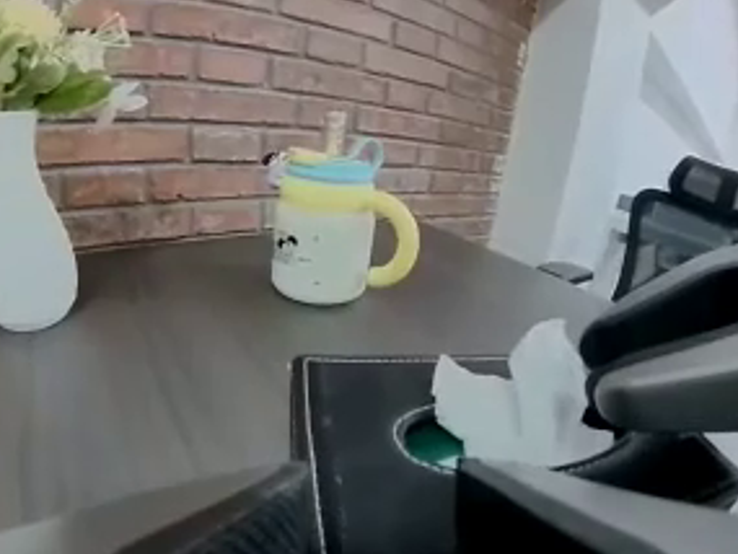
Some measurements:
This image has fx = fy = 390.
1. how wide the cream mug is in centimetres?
approx. 15.4 centimeters
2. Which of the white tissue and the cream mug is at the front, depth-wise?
the white tissue
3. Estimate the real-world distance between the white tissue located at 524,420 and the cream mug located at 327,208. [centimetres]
approx. 30.9 centimeters
